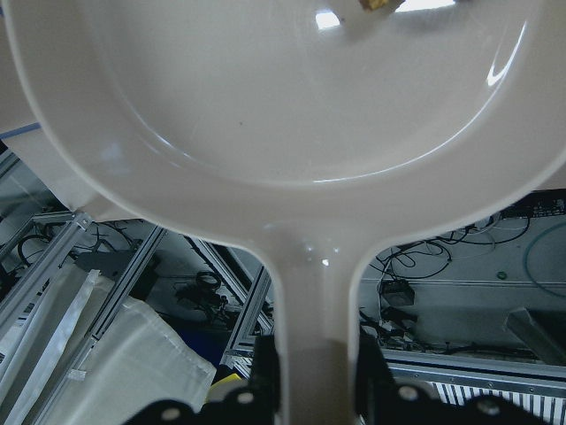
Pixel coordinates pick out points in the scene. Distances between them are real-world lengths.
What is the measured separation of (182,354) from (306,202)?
6.361 feet

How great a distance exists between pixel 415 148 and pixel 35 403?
1.59 meters

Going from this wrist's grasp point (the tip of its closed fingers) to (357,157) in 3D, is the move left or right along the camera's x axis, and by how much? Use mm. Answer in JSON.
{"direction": "right", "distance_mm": 23}

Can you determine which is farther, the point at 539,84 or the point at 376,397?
the point at 539,84

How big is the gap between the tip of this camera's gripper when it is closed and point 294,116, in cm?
11.1

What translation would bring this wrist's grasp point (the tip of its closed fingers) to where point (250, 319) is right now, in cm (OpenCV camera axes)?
(-12.8, 28.5, 113.1)

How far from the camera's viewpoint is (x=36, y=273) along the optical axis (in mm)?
736

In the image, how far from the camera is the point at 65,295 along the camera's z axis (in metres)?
1.56

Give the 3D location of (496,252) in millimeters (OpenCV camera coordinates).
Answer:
(807, 165, 1578)

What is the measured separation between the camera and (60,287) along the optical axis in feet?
5.20

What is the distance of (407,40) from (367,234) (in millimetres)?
95

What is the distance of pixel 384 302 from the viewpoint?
2.02 metres

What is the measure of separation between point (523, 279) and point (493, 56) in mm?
1740

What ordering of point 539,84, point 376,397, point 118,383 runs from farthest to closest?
1. point 118,383
2. point 539,84
3. point 376,397

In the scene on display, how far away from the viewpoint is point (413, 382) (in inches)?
4.74

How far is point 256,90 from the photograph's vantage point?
193mm

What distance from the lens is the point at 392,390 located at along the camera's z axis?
11.5 cm

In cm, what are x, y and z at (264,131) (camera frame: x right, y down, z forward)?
(-1.1, -3.8, 19.7)

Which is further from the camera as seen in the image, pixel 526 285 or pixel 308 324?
pixel 526 285

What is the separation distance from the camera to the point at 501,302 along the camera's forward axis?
1.79 metres

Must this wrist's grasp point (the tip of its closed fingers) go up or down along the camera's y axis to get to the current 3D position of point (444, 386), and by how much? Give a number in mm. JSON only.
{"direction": "down", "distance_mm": 353}

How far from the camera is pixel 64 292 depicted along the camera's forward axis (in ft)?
5.14

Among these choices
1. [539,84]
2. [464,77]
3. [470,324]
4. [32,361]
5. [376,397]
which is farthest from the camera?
[470,324]

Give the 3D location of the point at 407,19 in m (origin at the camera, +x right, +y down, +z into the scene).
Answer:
(0.053, -0.084, 0.181)

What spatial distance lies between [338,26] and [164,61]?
82 millimetres

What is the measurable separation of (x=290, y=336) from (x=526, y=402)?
99.9cm

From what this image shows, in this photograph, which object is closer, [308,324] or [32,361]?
[308,324]
